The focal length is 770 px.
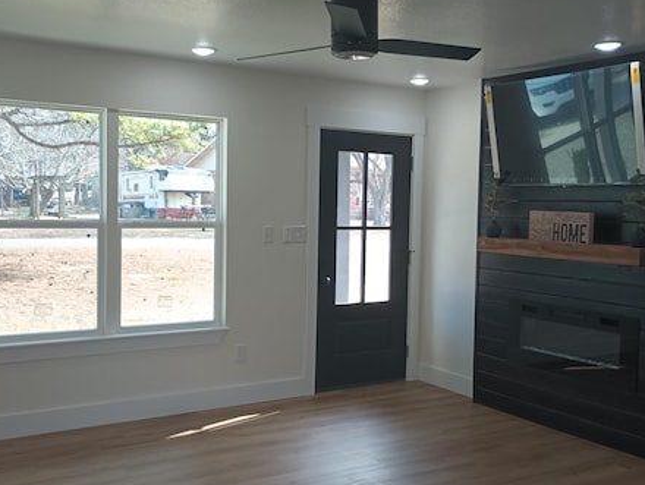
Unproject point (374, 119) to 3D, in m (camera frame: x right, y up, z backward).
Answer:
(0.42, 0.98, -6.11)

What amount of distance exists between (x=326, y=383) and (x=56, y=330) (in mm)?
2116

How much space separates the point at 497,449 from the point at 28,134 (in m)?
3.55

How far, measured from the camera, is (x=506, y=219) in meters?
5.58

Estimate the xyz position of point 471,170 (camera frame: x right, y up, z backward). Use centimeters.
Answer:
(117, 56, -598)

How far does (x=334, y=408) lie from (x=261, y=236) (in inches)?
54.2

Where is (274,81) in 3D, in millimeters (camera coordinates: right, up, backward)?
(-349, 1187, -5695)

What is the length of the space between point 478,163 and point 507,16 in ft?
7.08

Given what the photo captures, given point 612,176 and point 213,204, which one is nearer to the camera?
point 612,176

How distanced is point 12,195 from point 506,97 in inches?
129

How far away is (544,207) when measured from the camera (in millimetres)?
5284

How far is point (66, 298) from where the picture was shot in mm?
5057

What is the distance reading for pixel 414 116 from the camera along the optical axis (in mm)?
6339

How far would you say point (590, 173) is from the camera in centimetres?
480

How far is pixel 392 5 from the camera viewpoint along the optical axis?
360 centimetres

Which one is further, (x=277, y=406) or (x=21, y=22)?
(x=277, y=406)

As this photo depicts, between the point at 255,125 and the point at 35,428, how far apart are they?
2.55 meters

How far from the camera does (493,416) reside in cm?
544

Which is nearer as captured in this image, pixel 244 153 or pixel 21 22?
pixel 21 22

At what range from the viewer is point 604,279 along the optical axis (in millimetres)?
4828

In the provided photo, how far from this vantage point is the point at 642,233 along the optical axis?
14.7 ft
